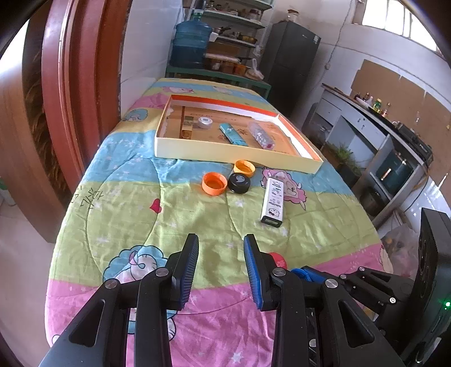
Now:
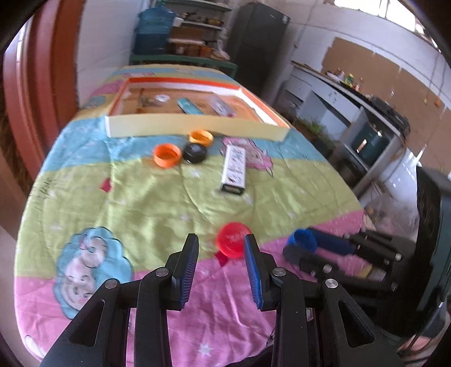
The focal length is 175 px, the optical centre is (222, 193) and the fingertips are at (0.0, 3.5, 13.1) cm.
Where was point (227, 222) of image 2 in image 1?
[266, 252]
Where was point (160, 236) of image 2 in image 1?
[208, 260]
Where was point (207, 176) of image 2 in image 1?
[250, 206]
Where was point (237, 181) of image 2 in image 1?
[276, 214]
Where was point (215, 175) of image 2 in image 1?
[256, 206]
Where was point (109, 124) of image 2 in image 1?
[157, 144]
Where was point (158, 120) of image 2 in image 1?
[205, 147]
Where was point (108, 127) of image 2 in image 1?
[156, 147]
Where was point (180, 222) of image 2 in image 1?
[226, 249]
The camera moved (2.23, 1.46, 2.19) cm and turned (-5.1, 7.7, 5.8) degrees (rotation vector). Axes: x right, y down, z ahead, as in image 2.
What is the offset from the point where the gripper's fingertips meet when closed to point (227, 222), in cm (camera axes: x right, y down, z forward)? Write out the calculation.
In image 1: (266, 252)
Lens distortion: too large to triangulate
Depth ~ 16.0 cm
Right of the camera = (x - centre x) * depth / focal length = (227 - 222) * 16.0 / 175 = 0.5 cm
Down from the camera = (y - centre y) * depth / focal length = (222 - 193) * 16.0 / 175 = 2.7 cm
Offset = (right, down, depth) - fingertips = (0.5, 2.7, 16.0) - (0.0, 3.5, 13.1) = (0.5, -0.8, 2.9) cm
Would closing now pinch that exact spot? no
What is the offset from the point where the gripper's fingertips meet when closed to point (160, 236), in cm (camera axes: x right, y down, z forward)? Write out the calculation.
In image 1: (208, 260)
Lens distortion: too large to triangulate
Depth ~ 13.2 cm
Right of the camera ~ -5.0 cm
Down from the camera ~ 3.5 cm
Offset = (right, down, depth) - fingertips = (-5.0, 3.5, 13.2) - (0.0, 3.5, 13.1) = (-5.0, 0.0, 0.1) cm
Would closing now pinch that exact spot? maybe
